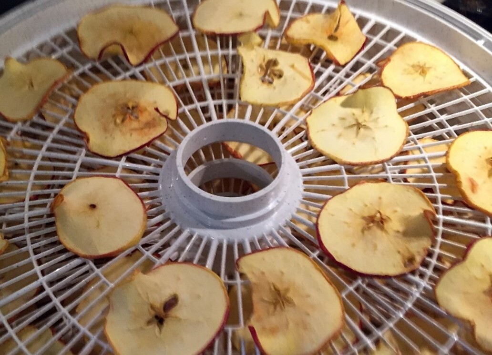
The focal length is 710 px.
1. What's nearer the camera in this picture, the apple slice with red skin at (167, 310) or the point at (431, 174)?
the apple slice with red skin at (167, 310)
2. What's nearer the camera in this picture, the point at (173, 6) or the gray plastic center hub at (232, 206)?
the gray plastic center hub at (232, 206)
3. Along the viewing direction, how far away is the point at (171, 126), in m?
around 0.444 metres
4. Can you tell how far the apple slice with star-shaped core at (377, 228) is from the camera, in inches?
around 15.3 inches
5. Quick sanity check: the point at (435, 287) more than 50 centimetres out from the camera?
no
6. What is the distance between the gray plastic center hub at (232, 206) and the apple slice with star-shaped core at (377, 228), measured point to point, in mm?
around 80 millimetres
